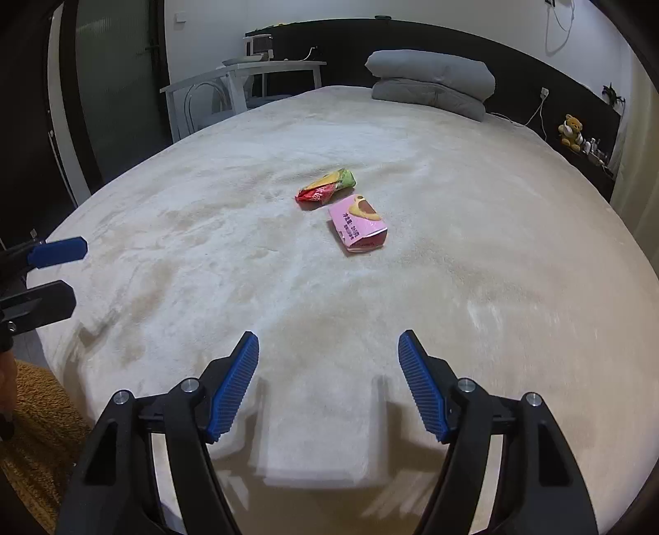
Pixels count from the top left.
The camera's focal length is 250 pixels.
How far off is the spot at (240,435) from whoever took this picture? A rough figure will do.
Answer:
About 13cm.
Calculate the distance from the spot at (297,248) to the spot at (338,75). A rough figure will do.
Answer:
It comes to 184cm.
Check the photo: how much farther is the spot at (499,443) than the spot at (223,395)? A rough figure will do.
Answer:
3cm.
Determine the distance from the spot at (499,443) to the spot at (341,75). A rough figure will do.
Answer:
~202cm
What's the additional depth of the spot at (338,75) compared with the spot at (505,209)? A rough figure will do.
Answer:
About 113cm further away.
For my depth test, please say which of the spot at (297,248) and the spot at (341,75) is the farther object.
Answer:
The more distant is the spot at (341,75).
